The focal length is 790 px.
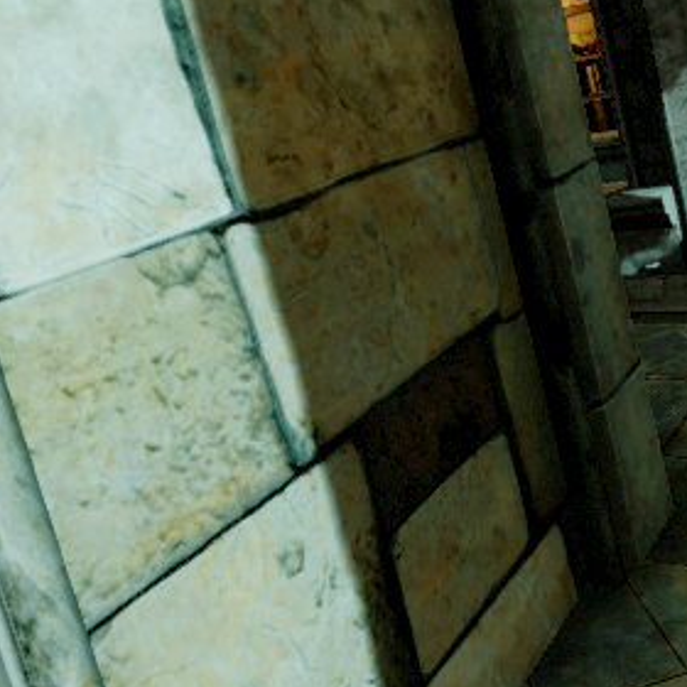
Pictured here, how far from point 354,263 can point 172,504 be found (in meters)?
0.79

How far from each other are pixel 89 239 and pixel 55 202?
4.0 inches

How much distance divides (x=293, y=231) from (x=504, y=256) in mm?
1010

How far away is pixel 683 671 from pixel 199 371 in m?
1.89

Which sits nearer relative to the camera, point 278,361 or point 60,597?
point 60,597

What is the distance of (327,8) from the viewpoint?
2098 millimetres

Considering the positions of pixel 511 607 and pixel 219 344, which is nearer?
pixel 219 344

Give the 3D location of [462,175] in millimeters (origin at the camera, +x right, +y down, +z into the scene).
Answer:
(405, -578, 2577)

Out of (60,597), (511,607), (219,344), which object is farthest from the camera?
(511,607)

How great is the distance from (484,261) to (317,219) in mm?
800

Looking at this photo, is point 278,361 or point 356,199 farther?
point 356,199

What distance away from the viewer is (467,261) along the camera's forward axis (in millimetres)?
2598

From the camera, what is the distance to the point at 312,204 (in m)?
2.08

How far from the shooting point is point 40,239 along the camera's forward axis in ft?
5.13

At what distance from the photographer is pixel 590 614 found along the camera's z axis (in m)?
3.03

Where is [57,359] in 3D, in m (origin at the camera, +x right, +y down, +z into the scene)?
(-0.55, 0.01, 1.61)

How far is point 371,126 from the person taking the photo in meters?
2.24

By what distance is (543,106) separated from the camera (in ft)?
8.82

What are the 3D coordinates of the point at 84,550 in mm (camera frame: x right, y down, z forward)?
(-498, 379, 1678)

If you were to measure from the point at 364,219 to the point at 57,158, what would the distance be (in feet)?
3.00

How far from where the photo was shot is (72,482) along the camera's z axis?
1649 mm

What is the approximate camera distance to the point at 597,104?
30.1ft

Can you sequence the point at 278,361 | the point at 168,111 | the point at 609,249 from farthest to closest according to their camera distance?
the point at 609,249 → the point at 278,361 → the point at 168,111
